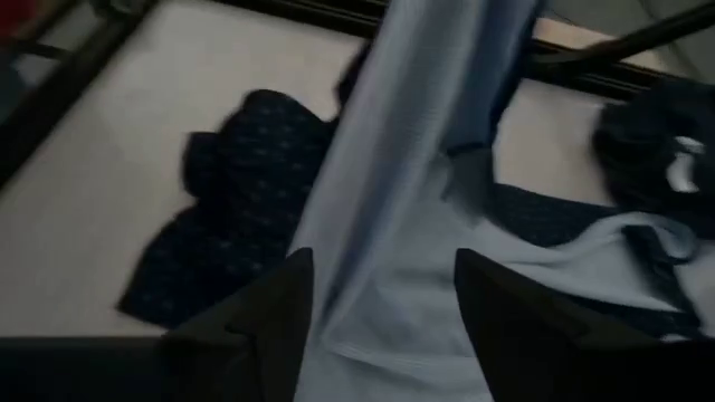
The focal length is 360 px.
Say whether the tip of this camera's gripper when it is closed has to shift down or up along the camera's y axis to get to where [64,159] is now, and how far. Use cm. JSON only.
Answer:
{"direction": "up", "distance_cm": 5.6}

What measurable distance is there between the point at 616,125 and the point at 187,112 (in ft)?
1.471

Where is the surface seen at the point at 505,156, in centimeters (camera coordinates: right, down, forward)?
(15.6, -5.2, 39.0)

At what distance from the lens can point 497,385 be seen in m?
0.083

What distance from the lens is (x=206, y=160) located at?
10.38 inches

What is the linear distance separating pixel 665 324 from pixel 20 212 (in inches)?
20.12

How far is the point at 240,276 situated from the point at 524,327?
0.190 metres

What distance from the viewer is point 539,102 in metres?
0.457

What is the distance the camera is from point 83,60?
13.13 inches

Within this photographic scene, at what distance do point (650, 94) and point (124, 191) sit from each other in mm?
542

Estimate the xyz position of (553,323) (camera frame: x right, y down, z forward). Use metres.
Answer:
(0.034, 0.021, 0.063)

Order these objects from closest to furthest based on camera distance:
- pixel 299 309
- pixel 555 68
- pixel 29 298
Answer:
pixel 299 309, pixel 29 298, pixel 555 68

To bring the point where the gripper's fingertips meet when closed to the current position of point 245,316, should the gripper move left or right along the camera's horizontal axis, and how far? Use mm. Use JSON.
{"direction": "left", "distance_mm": 31}

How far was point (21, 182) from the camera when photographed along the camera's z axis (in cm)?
26.9

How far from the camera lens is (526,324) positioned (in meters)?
0.070

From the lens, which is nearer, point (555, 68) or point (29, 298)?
point (29, 298)

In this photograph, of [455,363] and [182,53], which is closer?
[455,363]

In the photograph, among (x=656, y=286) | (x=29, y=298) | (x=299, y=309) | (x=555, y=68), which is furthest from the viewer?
(x=555, y=68)

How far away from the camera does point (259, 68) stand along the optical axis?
15.39 inches

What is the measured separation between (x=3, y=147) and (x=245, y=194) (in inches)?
8.00

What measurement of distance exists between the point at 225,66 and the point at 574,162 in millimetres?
399

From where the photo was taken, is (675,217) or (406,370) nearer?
(406,370)

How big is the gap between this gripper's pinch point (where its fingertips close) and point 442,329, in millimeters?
176

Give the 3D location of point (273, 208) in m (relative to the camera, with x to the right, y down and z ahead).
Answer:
(-0.057, 0.002, 0.235)

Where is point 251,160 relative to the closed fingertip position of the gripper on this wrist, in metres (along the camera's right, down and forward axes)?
(-0.082, -0.048, 0.130)

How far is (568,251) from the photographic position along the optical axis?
0.318 metres

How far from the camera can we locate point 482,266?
9.2cm
